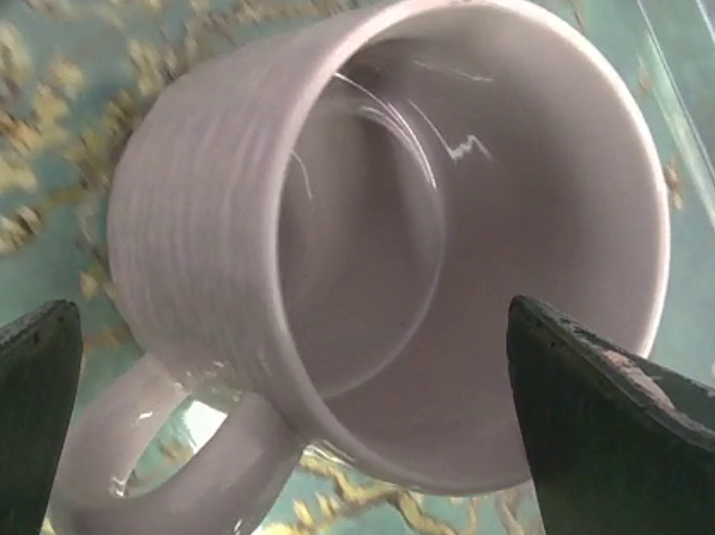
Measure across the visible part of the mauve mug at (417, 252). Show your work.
Actual size ≈ 12.1 cm
Edges: (136, 337), (662, 180)
Apparent size = √((662 − 136)² + (337 − 180)²) = 549 px
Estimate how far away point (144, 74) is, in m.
0.19
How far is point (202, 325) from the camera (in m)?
0.14
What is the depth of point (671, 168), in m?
0.28
